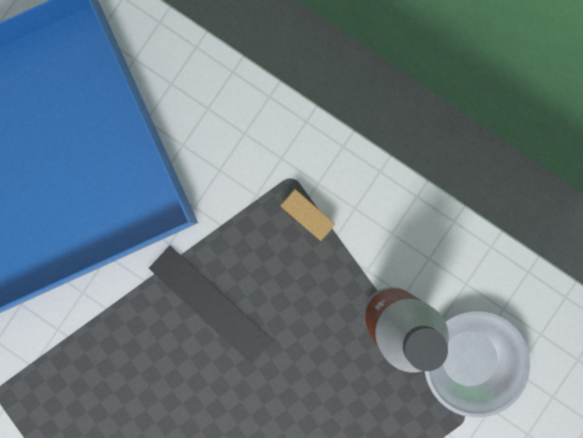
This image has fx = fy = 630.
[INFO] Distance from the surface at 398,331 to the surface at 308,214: 6.3 inches
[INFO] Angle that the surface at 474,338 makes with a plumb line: 90°
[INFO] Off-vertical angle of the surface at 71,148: 90°
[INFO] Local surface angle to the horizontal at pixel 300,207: 0°
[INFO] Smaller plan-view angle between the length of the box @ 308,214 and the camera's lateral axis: 41°
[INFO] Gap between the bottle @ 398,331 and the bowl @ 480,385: 0.4 inches
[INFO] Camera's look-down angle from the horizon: 89°
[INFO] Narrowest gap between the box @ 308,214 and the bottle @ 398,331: 2.9 inches
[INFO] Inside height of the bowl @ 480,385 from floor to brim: 1.0 inches
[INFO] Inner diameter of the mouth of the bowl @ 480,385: 3.6 inches
